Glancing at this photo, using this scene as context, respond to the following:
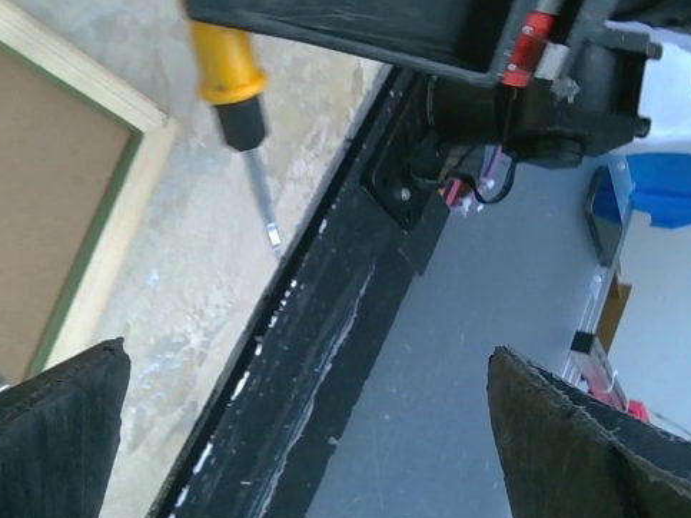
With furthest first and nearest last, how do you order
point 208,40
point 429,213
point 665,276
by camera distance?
point 665,276
point 429,213
point 208,40

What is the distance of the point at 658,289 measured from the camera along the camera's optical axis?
2.311 metres

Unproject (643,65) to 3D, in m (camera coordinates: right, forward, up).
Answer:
(0.178, 0.366, 0.116)

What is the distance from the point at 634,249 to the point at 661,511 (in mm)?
2569

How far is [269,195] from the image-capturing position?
0.356 m

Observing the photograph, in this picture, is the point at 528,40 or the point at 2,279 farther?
the point at 2,279

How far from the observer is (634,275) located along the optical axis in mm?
2356

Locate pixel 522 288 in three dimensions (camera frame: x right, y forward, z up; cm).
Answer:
(18.9, 65.7, -3.1)

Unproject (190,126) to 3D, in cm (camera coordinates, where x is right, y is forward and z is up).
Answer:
(-7.8, 30.8, 6.6)

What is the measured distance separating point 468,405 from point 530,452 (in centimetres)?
49.9

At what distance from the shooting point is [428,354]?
0.522m

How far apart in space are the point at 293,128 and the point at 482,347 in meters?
0.331

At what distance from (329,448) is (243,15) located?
1.132ft

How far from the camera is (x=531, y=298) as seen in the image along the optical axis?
681 millimetres

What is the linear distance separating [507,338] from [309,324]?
312mm

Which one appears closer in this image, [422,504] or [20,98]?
[20,98]

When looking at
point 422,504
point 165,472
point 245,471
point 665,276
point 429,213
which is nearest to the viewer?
point 165,472

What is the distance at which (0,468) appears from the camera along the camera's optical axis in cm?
8.9

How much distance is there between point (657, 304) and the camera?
2.293 m

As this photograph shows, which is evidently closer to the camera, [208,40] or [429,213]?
[208,40]

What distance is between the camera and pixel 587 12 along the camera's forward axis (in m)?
0.154

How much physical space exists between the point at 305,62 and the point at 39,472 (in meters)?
0.305

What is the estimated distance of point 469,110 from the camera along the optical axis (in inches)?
17.15
